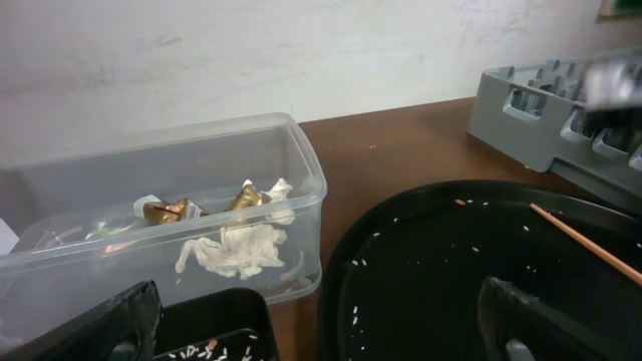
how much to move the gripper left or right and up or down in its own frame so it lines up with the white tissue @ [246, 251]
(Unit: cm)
In the gripper's frame, pointing the fingers straight at the white tissue @ [246, 251] calls for a shift of 6.2 centimeters to the left and 9.9 centimeters down.
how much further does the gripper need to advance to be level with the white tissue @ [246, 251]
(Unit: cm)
The forward distance from the fingertips along the gripper's axis to the white tissue @ [246, 251] is 14.7 centimeters.
